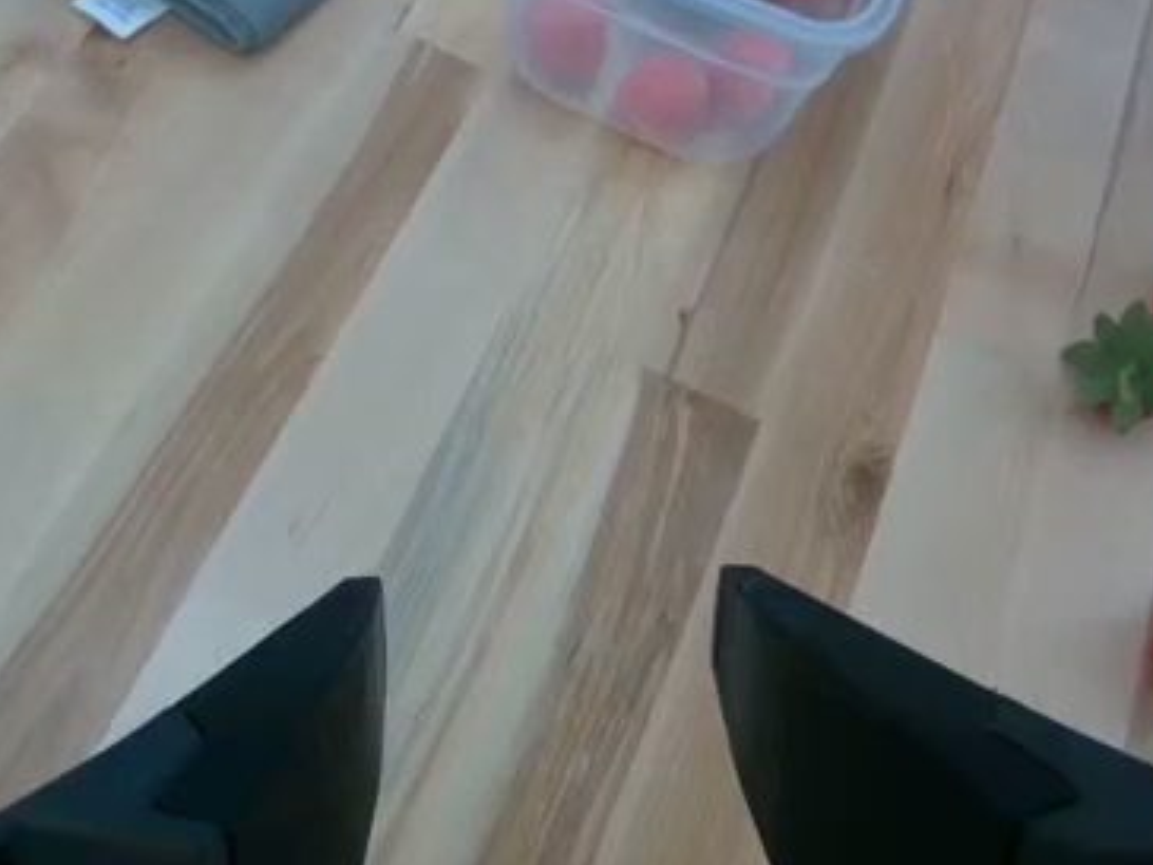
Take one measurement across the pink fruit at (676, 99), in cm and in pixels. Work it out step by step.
Physical size ≈ 2.9 cm
Endpoints: (625, 82), (709, 110)
Size in pixels = √((709 − 625)² + (110 − 82)²) = 89 px
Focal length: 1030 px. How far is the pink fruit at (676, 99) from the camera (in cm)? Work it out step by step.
Depth = focal length × physical size / size in pixels = 1030 × 2.9 / 89 = 33.6 cm
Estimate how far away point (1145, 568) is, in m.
0.32
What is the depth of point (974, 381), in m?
0.34
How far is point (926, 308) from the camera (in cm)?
34.6
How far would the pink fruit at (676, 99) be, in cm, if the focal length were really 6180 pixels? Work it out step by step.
Depth = focal length × physical size / size in pixels = 6180 × 2.9 / 89 = 201.4 cm
